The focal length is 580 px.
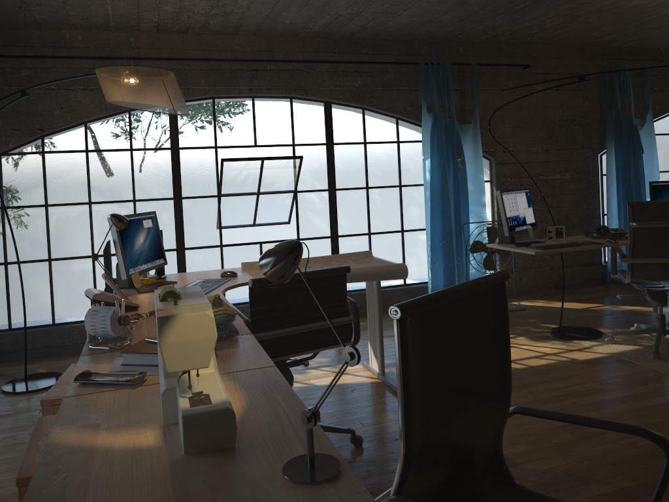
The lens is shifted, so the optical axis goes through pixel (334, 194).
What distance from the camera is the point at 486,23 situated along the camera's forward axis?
4.92 metres

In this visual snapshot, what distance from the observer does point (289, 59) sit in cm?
504

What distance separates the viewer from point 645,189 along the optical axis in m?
6.02

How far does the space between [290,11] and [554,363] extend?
3.06m

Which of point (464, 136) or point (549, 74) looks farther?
point (549, 74)

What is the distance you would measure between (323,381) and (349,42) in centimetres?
301

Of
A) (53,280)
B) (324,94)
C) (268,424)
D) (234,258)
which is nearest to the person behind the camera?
(268,424)

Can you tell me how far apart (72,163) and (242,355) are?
66.5 ft

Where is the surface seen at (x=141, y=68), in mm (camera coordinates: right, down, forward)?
(-940, -616, 2808)

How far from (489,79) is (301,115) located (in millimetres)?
13432

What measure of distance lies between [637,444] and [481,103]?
144 inches

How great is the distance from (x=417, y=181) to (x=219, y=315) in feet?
47.9

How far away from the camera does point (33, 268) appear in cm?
1887

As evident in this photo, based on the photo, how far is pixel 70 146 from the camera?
20.1 meters

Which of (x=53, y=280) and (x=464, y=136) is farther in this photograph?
(x=53, y=280)

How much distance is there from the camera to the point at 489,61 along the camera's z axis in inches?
223

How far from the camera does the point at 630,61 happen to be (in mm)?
6203

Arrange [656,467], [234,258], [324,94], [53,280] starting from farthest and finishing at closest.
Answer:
[53,280] > [234,258] > [324,94] > [656,467]

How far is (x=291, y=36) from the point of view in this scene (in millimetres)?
5031

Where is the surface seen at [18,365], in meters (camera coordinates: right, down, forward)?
(-2.33, 1.26, 4.25)

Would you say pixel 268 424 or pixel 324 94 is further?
pixel 324 94

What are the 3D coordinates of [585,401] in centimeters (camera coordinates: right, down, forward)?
(135, 110, 309)

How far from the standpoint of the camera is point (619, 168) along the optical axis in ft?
19.5
